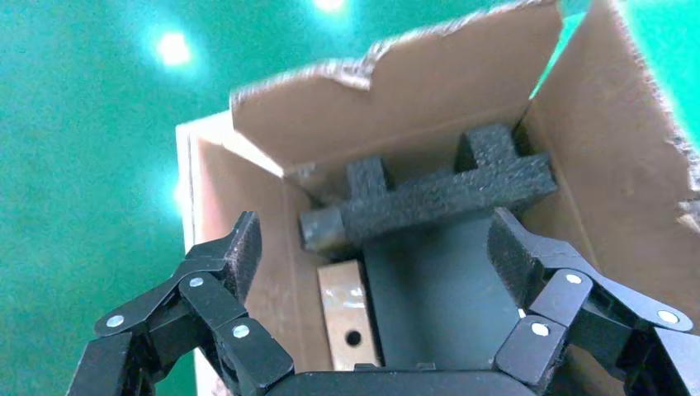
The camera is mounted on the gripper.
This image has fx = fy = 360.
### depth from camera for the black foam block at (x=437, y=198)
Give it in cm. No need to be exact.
Maybe 30 centimeters.

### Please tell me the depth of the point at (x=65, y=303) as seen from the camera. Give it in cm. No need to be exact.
Depth: 48 centimeters.

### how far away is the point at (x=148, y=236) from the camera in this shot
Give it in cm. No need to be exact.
That's 46 centimeters.

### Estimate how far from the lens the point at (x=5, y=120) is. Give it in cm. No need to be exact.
Around 54 centimeters.

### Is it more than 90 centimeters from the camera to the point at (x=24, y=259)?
nope

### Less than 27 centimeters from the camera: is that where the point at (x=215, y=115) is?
nope

